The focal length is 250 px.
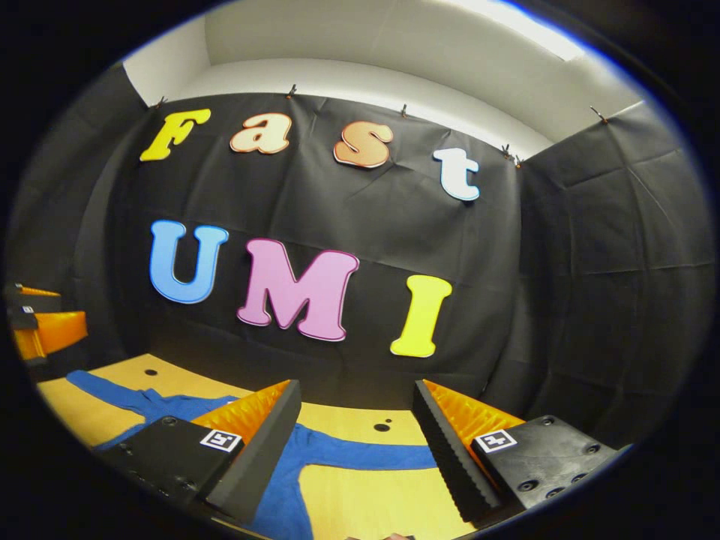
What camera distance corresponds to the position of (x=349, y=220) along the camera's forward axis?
78.1cm

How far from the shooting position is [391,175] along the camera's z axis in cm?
85.7

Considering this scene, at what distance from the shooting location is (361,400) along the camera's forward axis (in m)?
0.763

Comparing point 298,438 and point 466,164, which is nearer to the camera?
point 298,438

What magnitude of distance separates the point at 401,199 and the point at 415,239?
181 millimetres

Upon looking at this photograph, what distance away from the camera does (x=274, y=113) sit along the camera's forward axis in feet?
2.601

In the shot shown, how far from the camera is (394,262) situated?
789 mm

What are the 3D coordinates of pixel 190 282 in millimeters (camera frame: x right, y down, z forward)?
(-560, 43, 654)

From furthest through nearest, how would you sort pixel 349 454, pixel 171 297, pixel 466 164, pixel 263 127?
pixel 466 164, pixel 263 127, pixel 171 297, pixel 349 454

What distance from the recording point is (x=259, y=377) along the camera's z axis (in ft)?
2.321

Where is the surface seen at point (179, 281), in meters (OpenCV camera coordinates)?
(-0.604, 0.040, 0.645)

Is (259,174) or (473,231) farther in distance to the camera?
(473,231)

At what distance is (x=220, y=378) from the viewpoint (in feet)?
2.256

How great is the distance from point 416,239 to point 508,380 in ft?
2.482

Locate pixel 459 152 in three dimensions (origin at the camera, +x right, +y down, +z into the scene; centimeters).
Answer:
(49.1, -65.9, 99.1)

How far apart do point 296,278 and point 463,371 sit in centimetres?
75.1

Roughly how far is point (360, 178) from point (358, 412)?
3.193 ft

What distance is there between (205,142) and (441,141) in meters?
1.084

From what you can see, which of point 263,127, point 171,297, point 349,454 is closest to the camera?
point 349,454

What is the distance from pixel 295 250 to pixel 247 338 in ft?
1.186

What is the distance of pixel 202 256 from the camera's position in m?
0.663

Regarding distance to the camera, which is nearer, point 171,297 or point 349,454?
point 349,454

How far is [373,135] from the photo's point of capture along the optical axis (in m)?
0.900
